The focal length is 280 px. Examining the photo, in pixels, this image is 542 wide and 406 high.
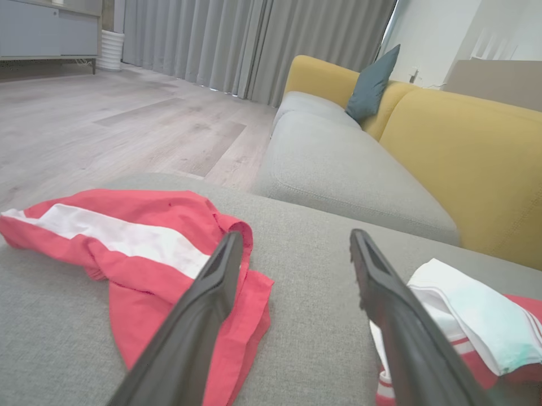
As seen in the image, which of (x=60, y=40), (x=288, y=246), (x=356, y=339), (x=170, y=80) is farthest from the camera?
(x=170, y=80)

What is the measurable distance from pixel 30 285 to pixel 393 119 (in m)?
1.627

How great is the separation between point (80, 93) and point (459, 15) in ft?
8.535

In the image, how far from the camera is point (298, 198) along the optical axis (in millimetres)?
656

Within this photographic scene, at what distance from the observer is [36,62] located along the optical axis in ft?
8.233

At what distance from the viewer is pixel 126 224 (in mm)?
280

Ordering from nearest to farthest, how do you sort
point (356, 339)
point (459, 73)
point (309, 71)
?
point (356, 339)
point (459, 73)
point (309, 71)

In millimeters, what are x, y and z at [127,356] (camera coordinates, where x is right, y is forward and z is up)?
(-102, 196, -109)

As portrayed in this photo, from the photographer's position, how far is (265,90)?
364.0 cm

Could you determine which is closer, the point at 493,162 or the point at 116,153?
the point at 493,162

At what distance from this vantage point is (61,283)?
0.251 meters

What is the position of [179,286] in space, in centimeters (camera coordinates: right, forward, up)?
(-7.5, 23.2, -7.0)

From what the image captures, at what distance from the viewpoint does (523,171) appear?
60.6 cm

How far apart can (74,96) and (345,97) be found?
2.214m

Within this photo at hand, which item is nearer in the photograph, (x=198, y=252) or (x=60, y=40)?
(x=198, y=252)

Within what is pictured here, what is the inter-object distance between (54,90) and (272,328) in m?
2.406

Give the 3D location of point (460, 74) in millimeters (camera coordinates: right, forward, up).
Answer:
(1105, 1522, 757)

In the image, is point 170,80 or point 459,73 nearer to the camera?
point 459,73

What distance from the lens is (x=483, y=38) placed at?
150.6cm

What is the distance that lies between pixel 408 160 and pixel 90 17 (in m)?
2.798

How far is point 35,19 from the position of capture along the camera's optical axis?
1.913 m

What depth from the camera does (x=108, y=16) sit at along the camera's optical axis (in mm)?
2837

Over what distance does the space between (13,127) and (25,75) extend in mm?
1103
